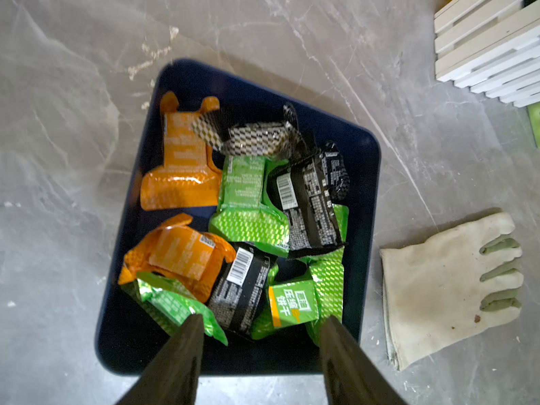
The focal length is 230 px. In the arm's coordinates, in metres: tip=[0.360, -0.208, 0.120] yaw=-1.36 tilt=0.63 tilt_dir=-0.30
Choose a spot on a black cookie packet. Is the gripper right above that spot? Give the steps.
Black cookie packet: pixel (236, 294)
Spot straight below the gripper: (218, 272)
Error right in the image ≈ 0.015 m
Error up in the image ≈ -0.019 m
Image right, in the arm's axes = (cos(yaw), sin(yaw)) = (cos(-1.36), sin(-1.36)) = (0.209, -0.978)
Image up, in the arm's axes = (-sin(yaw), cos(yaw)) = (0.978, 0.209)
Move = error right * image right + error up * image up = 0.015 * (0.209, -0.978) + (-0.019) * (0.978, 0.209) = (-0.015, -0.019) m
New position = tip + move = (0.360, -0.208) + (-0.015, -0.019) = (0.345, -0.227) m
Distance to move = sqrt((-0.015)^2 + (-0.019)^2) = 0.024 m
Lined up (within 0.02 m)? 0.024 >= 0.02, so no
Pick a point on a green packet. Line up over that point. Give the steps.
Green packet: pixel (161, 294)
Spot straight below the gripper: (218, 272)
Error right in the image ≈ -0.041 m
Error up in the image ≈ -0.006 m
Image right, in the arm's axes = (cos(yaw), sin(yaw)) = (cos(-1.36), sin(-1.36)) = (0.209, -0.978)
Image up, in the arm's axes = (-sin(yaw), cos(yaw)) = (0.978, 0.209)
Move = error right * image right + error up * image up = -0.041 * (0.209, -0.978) + (-0.006) * (0.978, 0.209) = (-0.014, 0.039) m
New position = tip + move = (0.360, -0.208) + (-0.014, 0.039) = (0.346, -0.169) m
Distance to move = sqrt((-0.014)^2 + 0.039^2) = 0.041 m
Lined up before moving (within 0.02 m)? 0.041 >= 0.02, so no
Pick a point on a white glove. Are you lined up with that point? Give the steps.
White glove: pixel (436, 291)
Spot straight below the gripper: (218, 272)
Error right in the image ≈ 0.269 m
Error up in the image ≈ -0.046 m
Image right, in the arm's axes = (cos(yaw), sin(yaw)) = (cos(-1.36), sin(-1.36)) = (0.209, -0.978)
Image up, in the arm's axes = (-sin(yaw), cos(yaw)) = (0.978, 0.209)
Move = error right * image right + error up * image up = 0.269 * (0.209, -0.978) + (-0.046) * (0.978, 0.209) = (0.011, -0.273) m
New position = tip + move = (0.360, -0.208) + (0.011, -0.273) = (0.371, -0.481) m
Distance to move = sqrt(0.011^2 + (-0.273)^2) = 0.273 m
Lined up (within 0.02 m)? 0.273 >= 0.02, so no
